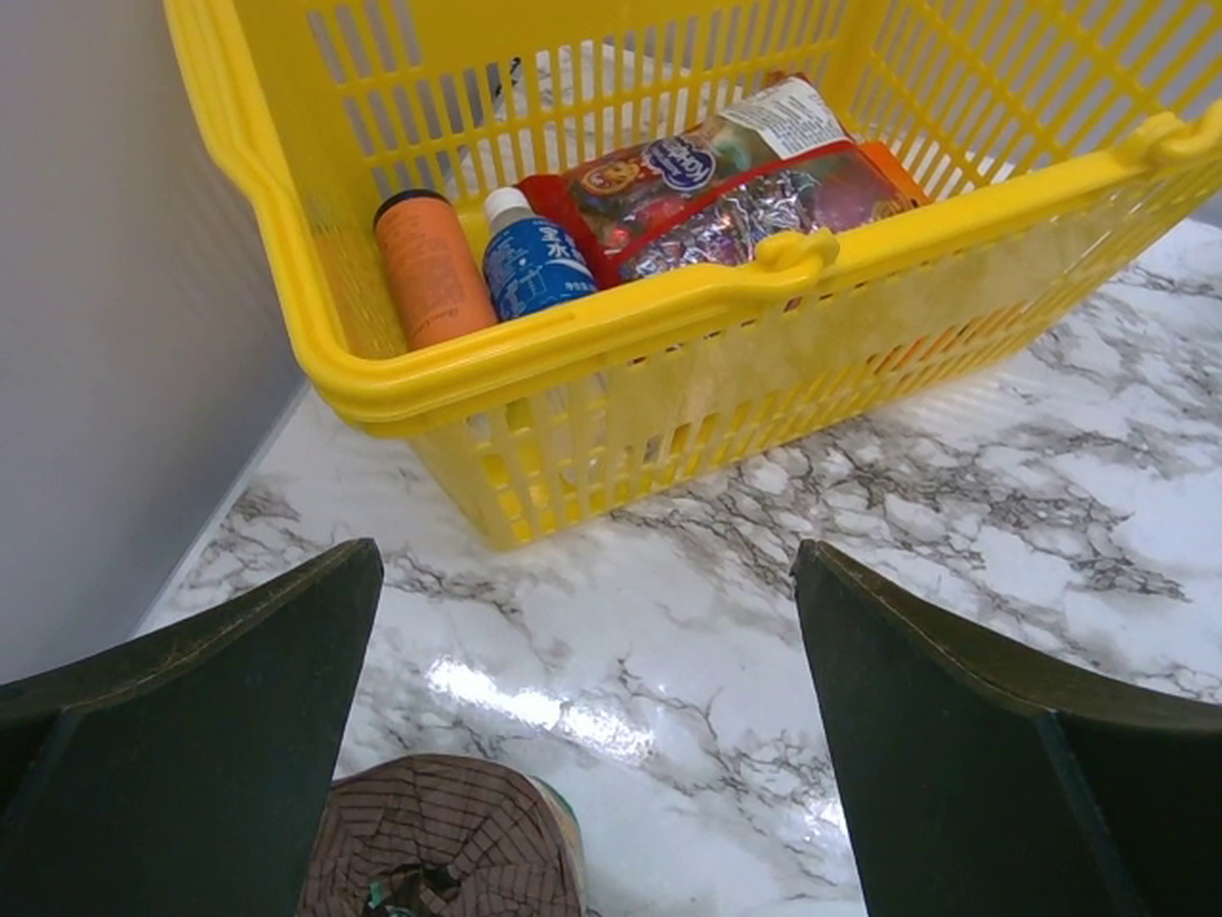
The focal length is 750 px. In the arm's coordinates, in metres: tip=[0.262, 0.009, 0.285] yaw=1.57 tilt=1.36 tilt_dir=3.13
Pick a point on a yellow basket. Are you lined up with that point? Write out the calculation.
Yellow basket: at (548, 419)
Spot straight below the gripper: (571, 747)
Offset right in the image ≈ -0.012 m
Offset up in the image ≈ 0.091 m
Image right, in the arm's axes = (cos(yaw), sin(yaw)) = (cos(1.57), sin(1.57)) = (0.001, 1.000)
Image up, in the arm's axes = (-sin(yaw), cos(yaw)) = (-1.000, 0.001)
Move = offset right × image right + offset up × image up = -0.012 × (0.001, 1.000) + 0.091 × (-1.000, 0.001) = (-0.091, -0.012) m
New position = tip + move = (0.262, 0.009) + (-0.091, -0.012) = (0.171, -0.003) m
Distance to move = √((-0.091)² + (-0.012)²) = 0.092 m
Lined up (within 0.02 m)? 0.092 ≥ 0.02, so no
